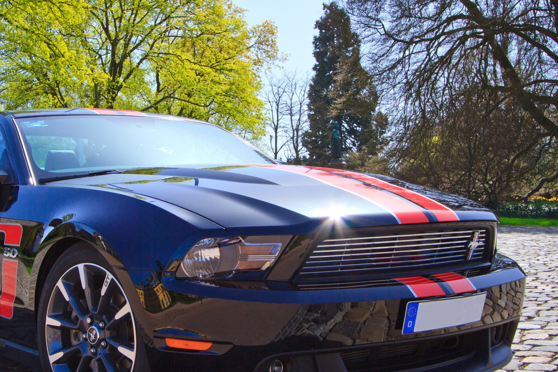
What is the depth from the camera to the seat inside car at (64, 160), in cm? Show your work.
Edges: (44, 163), (79, 163)
True span across the view ≈ 18.6 cm
Apparent span = 79 − 44 = 35 px
Focal length ≈ 650 px
Distance from the camera = focal length × true span ÷ apparent span = 650 × 18.6 ÷ 35 = 345.4 cm
